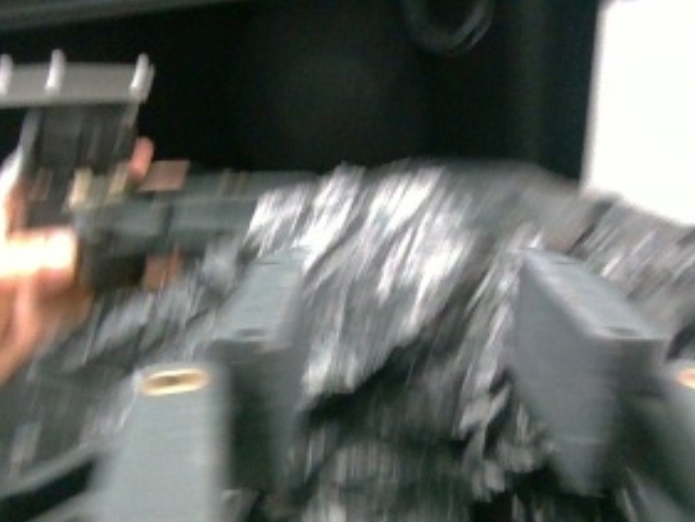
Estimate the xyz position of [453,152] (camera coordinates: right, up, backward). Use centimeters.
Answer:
(35.2, 35.8, -175.4)

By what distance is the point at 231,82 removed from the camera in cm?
132.1

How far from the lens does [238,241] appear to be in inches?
9.26

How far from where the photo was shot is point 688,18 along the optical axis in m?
1.386

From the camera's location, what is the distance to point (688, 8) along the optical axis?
1.379 m

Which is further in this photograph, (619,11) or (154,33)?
(619,11)

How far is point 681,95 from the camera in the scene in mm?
1470

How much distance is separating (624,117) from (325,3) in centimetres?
99.9

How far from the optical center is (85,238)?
0.242 meters

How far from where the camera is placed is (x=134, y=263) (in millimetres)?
247

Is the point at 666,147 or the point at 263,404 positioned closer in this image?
the point at 263,404

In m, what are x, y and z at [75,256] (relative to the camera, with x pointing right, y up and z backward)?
(-0.120, 0.002, -0.242)

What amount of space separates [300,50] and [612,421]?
1432 millimetres

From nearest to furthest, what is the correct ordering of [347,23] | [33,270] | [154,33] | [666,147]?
[33,270] → [154,33] → [347,23] → [666,147]

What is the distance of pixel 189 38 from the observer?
4.010 feet

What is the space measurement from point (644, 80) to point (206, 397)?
5.994 ft

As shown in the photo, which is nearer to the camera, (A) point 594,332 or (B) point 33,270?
(A) point 594,332

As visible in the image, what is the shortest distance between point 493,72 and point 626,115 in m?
0.448

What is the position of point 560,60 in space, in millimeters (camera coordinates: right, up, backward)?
(596, 561, -1470)

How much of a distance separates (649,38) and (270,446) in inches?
71.15

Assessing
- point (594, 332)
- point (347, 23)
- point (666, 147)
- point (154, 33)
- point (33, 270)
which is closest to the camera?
point (594, 332)

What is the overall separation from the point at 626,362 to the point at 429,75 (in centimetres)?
164.6

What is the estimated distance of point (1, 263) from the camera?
25.2 cm
